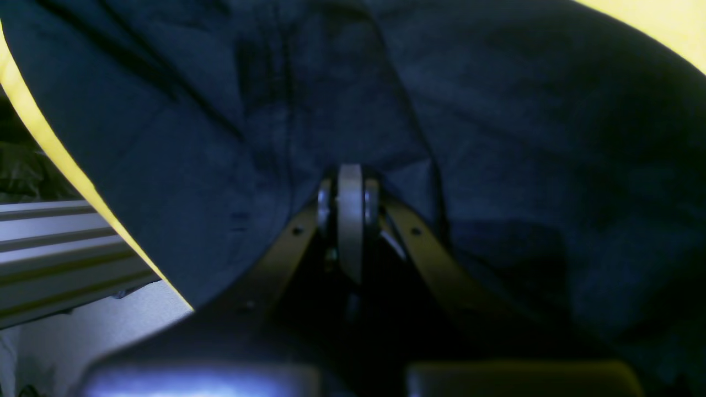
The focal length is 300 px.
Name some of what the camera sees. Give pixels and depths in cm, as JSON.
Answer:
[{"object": "aluminium rail", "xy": [55, 248], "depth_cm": 19.0}, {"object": "T-shirt", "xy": [496, 138], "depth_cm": 12.3}]

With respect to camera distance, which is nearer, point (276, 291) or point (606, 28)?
point (276, 291)

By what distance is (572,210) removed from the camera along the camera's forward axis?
0.384 ft

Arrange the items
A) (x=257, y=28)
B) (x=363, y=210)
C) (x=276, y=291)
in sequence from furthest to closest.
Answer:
1. (x=257, y=28)
2. (x=363, y=210)
3. (x=276, y=291)

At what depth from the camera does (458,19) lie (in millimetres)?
121

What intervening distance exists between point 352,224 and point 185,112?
130 mm

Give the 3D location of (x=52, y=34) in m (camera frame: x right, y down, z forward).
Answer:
(-0.198, -0.108, 0.194)

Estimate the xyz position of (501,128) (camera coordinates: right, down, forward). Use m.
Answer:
(0.059, -0.029, 0.122)

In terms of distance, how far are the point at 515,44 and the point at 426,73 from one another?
3.5 centimetres

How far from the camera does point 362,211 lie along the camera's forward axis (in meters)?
0.094

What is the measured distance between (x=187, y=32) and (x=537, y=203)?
0.624 ft

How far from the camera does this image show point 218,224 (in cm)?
16.8

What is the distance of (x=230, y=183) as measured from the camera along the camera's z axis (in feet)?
0.535

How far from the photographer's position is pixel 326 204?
95mm

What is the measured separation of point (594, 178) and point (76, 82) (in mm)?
289

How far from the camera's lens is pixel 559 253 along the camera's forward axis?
120 millimetres

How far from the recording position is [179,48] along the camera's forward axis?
0.525 feet

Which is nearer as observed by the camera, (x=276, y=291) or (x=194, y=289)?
(x=276, y=291)
